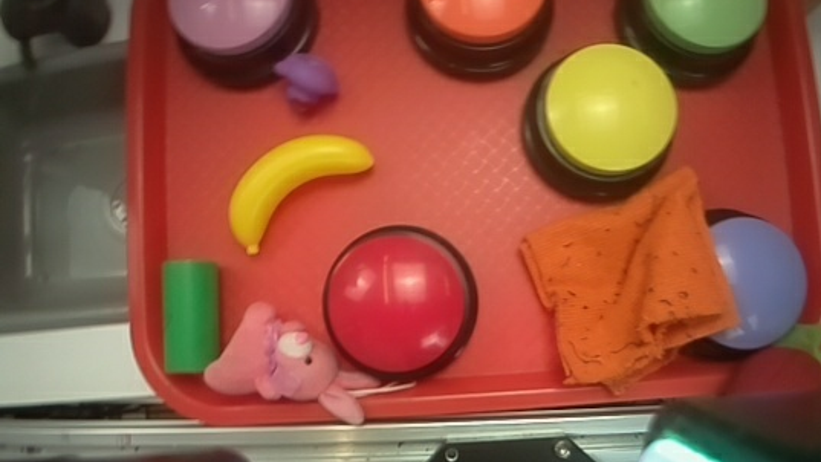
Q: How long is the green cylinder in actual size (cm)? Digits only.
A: 6.0
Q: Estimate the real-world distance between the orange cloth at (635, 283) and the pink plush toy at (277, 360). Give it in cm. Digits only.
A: 19.0
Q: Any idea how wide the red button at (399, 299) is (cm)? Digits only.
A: 8.1
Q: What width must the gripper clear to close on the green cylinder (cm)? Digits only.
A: 2.8
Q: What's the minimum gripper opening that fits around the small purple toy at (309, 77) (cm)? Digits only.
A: 2.6
